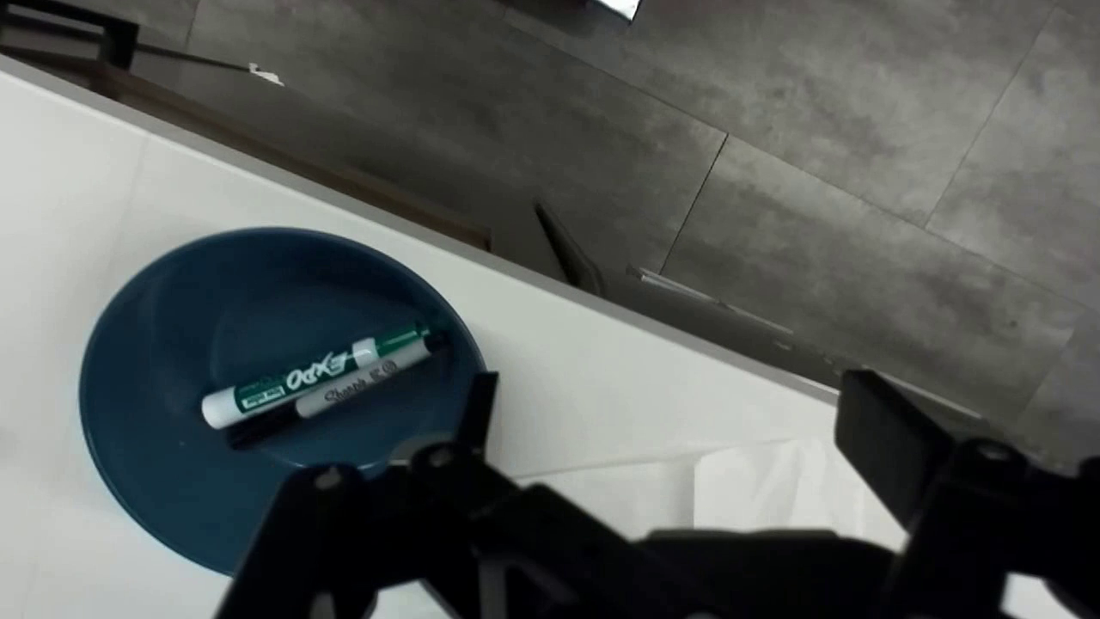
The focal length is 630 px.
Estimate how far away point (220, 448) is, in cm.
33.4
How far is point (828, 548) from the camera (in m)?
0.09
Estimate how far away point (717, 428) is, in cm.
37.6
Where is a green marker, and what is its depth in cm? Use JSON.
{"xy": [242, 401], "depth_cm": 32.2}
